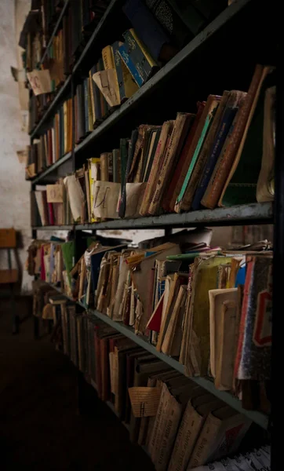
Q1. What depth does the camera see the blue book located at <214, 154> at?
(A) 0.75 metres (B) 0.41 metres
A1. (A) 0.75 metres

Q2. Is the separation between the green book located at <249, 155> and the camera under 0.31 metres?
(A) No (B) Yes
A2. (A) No

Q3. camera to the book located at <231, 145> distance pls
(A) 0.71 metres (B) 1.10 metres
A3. (A) 0.71 metres

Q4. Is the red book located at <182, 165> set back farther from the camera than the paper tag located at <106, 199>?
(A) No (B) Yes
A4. (A) No

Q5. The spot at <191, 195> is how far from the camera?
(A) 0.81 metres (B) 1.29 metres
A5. (A) 0.81 metres

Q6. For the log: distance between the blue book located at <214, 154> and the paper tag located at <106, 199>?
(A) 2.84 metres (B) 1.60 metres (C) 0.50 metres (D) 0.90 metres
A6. (C) 0.50 metres

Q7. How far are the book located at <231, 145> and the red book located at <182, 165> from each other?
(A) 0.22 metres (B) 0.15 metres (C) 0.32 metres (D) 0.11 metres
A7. (B) 0.15 metres

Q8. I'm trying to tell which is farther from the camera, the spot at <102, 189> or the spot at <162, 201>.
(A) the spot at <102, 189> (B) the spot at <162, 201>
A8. (A) the spot at <102, 189>

